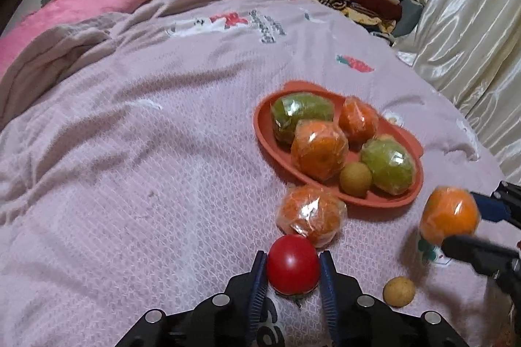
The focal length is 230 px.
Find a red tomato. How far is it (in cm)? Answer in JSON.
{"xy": [292, 266], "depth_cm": 10.8}
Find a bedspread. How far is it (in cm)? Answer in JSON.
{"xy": [146, 191], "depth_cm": 12.7}
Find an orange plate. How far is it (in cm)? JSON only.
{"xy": [263, 132], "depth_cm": 16.9}
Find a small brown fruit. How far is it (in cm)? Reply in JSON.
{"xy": [399, 292], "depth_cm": 13.6}
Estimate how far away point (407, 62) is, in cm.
102.8
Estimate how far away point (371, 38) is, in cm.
47.6
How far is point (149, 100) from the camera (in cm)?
15.3
